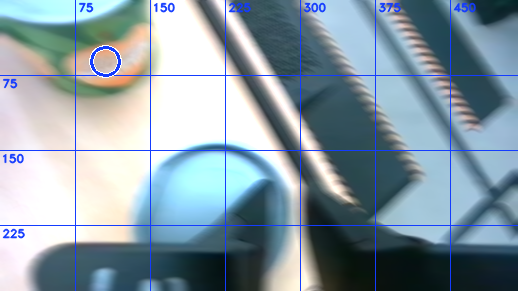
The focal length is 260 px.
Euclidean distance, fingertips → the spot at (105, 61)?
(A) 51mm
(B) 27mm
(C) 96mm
(C) 96mm
